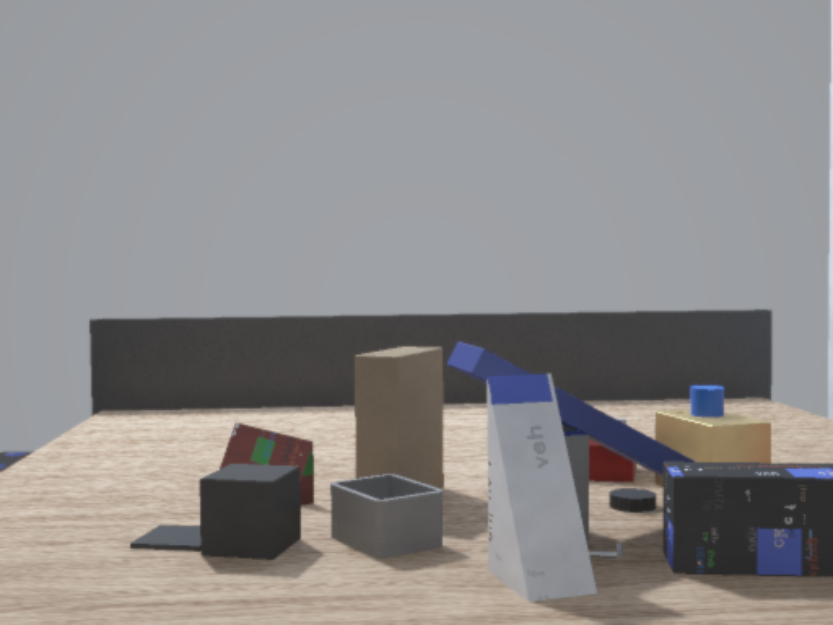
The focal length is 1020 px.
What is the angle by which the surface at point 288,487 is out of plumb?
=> 0°.
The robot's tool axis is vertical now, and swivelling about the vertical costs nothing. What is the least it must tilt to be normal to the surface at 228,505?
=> 90°.
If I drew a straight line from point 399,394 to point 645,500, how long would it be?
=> 21.2 cm.
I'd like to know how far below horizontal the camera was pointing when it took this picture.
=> 3°.
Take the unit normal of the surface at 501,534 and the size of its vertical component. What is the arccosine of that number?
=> 90°.
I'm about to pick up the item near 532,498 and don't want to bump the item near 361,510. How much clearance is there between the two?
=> 6.2 cm.
